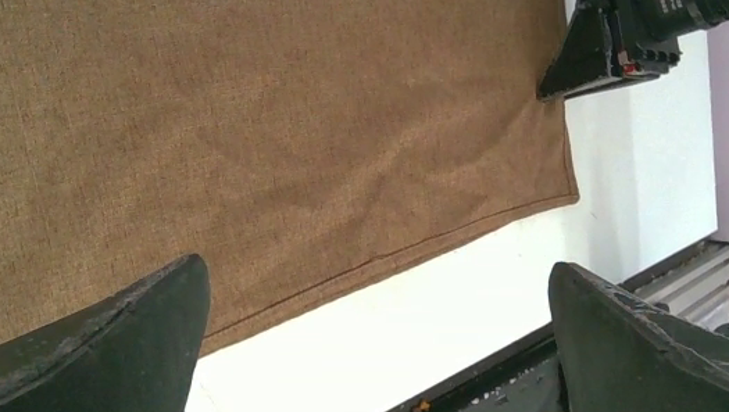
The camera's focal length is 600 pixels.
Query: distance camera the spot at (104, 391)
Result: 9.7 cm
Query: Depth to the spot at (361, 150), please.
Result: 39.5 cm
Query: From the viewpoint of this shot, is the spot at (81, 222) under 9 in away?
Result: No
